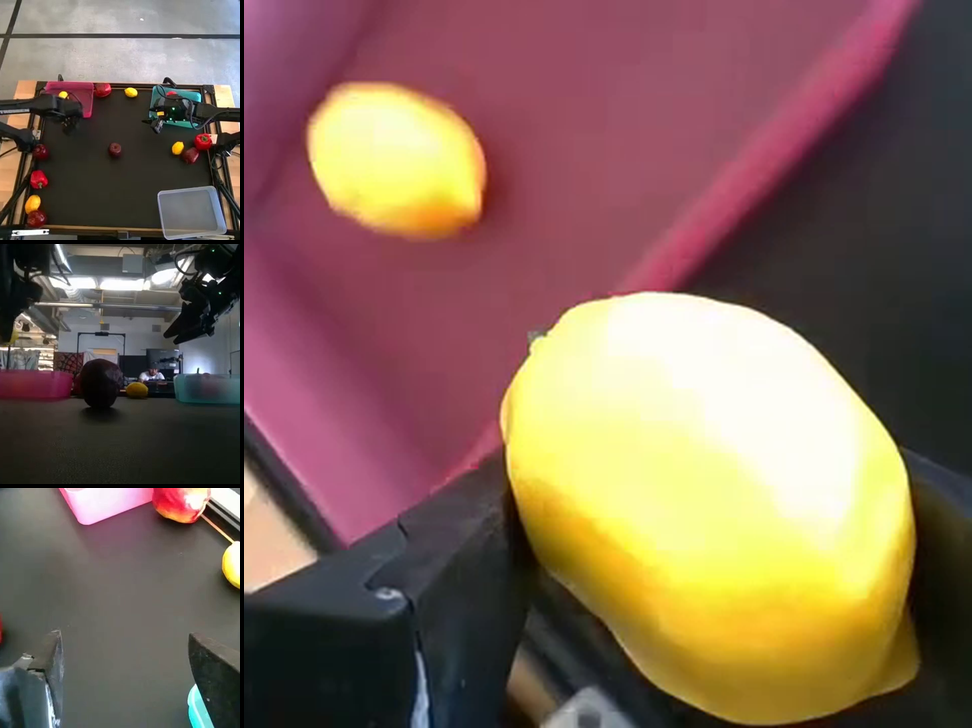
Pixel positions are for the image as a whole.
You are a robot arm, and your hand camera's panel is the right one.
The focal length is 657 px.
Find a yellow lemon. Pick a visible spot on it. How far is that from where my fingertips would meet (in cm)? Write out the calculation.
Where the fingertips would meet: pixel (706, 484), depth ≈ 11.0 cm
Yellow lemon: pixel (700, 496), depth ≈ 7.9 cm
Forward = object depth - fingertip depth = 7.9 - 11.0 = -3.1 cm
Right of the fingertips ≈ -0.4 cm
Down from the fingertips ≈ -0.4 cm
Total distance = √(forward² + right² + down²) = √((-3.1)² + (-0.4)² + (-0.4)²) = 3.2 cm
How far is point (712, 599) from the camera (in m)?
0.08
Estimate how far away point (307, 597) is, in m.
0.06
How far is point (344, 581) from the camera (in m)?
0.07
